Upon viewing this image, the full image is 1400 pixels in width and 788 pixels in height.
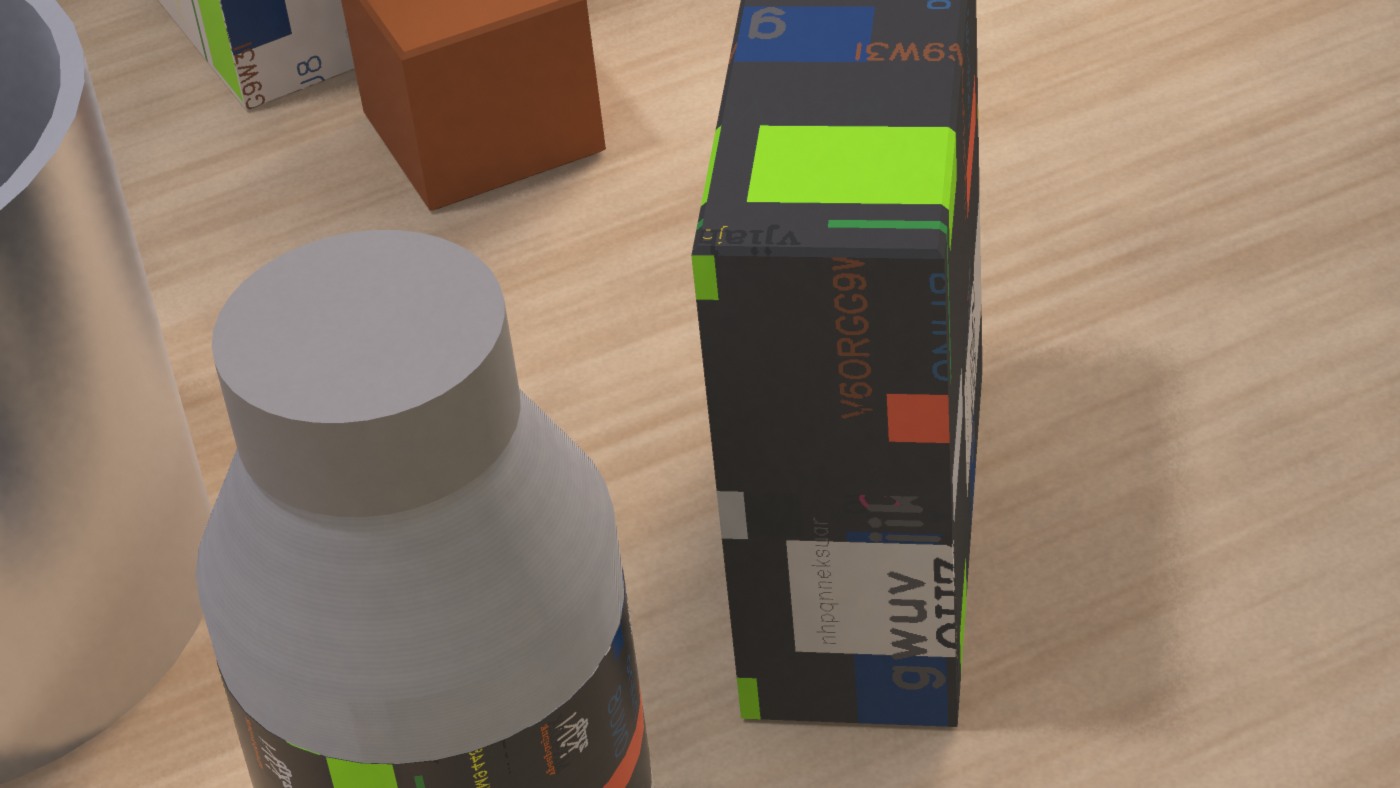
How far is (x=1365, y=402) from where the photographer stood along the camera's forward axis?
16.14 inches

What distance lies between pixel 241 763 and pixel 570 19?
0.140 metres

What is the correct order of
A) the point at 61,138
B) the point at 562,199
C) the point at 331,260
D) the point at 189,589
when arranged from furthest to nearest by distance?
the point at 562,199 > the point at 189,589 > the point at 61,138 > the point at 331,260

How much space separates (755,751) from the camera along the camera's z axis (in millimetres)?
370

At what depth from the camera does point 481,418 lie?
0.279 metres

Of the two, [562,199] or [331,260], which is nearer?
[331,260]

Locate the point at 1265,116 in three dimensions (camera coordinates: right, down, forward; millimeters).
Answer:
(95, -46, 463)

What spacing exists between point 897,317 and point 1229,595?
0.088m

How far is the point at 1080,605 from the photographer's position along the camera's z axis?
1.262ft

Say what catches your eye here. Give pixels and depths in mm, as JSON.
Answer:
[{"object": "bottle", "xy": [409, 539], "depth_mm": 281}]

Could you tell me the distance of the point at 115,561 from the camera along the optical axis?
371 mm

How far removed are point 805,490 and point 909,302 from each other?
0.034m

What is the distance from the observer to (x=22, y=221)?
1.096ft

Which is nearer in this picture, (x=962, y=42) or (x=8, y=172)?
(x=962, y=42)

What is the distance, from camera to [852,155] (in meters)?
0.329

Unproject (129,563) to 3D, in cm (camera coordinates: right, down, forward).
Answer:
(-7.7, 2.3, 37.4)

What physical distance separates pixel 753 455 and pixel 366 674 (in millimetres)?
71

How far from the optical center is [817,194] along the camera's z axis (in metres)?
0.324
